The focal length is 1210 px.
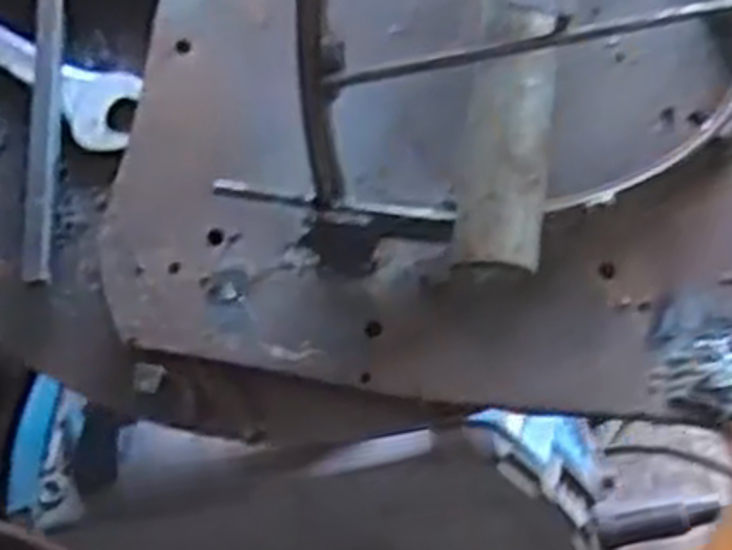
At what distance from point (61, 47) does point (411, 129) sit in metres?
0.171

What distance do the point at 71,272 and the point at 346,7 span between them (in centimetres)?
17.0

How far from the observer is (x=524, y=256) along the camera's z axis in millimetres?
447

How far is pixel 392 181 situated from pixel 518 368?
4.26 inches

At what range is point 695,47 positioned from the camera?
0.516 meters

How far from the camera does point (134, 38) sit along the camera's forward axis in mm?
590

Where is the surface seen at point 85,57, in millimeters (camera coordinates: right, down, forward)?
(-129, -101, 583)

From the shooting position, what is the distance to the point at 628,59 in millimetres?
514

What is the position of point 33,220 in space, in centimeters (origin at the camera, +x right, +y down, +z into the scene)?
(-14.1, -2.3, 53.8)

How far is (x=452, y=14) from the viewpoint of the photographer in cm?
53.3

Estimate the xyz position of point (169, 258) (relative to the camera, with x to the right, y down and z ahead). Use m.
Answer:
(-0.081, -0.007, 0.516)

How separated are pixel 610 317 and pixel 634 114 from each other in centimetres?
9.2

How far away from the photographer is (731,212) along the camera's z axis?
1.594 ft

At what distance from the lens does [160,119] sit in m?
0.547

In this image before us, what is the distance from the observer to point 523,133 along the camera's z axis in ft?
1.527

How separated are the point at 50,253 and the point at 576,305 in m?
0.228

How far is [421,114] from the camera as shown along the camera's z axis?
53.4 cm

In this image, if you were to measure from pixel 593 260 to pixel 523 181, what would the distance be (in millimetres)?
57
